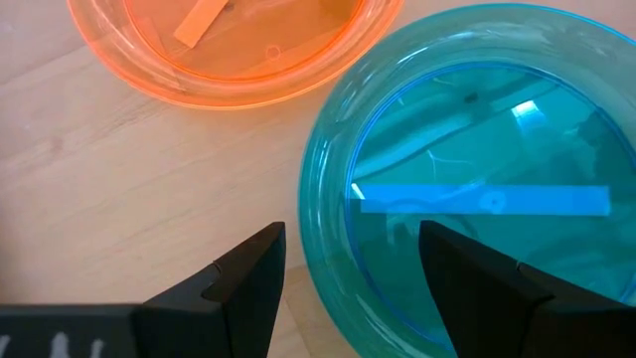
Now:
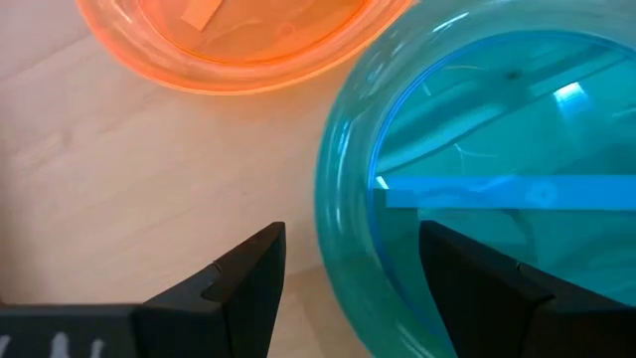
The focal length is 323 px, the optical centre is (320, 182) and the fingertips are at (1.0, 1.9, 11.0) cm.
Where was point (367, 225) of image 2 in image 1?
[345, 228]
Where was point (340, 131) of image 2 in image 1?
[320, 148]
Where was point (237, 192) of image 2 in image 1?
[223, 200]
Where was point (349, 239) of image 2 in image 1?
[329, 241]
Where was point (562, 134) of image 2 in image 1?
[521, 146]
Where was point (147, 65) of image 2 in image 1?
[140, 77]
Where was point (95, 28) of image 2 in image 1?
[90, 39]
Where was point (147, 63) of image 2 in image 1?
[140, 75]
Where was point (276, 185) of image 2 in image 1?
[262, 192]
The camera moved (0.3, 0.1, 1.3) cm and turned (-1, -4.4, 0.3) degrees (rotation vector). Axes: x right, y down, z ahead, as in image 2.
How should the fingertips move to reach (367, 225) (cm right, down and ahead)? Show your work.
In image 1: (345, 228)
Lens distortion: small
Without the rotation = (345, 228) rotated by (1, 4.4, -0.3) degrees = (370, 222)
Disparity in x = 370 - 367 = 3 px, too small to triangulate
Depth ~ 11.7 cm
Right of the camera = (x - centre x) * depth / focal length = (367 - 320) * 11.7 / 323 = 1.7 cm
Down from the camera = (y - centre y) * depth / focal length = (225 - 182) * 11.7 / 323 = 1.6 cm
Offset = (right, down, depth) - fingertips = (1.7, 1.6, 11.7) - (1.0, 1.9, 11.0) = (0.7, -0.3, 0.7) cm
Would closing now pinch that exact spot? maybe
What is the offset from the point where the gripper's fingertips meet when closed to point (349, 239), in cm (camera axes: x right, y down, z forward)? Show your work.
In image 1: (329, 241)
Lens distortion: small
Without the rotation = (329, 241) rotated by (1, 4.4, -0.3) degrees = (354, 235)
Disparity in x = 354 - 349 = 5 px, too small to triangulate
Depth ~ 11.7 cm
Right of the camera = (x - centre x) * depth / focal length = (349 - 320) * 11.7 / 323 = 1.1 cm
Down from the camera = (y - centre y) * depth / focal length = (239 - 182) * 11.7 / 323 = 2.1 cm
Offset = (right, down, depth) - fingertips = (1.1, 2.1, 11.7) - (1.0, 1.9, 11.0) = (0.1, 0.2, 0.7) cm
Would closing now pinch that exact spot? maybe
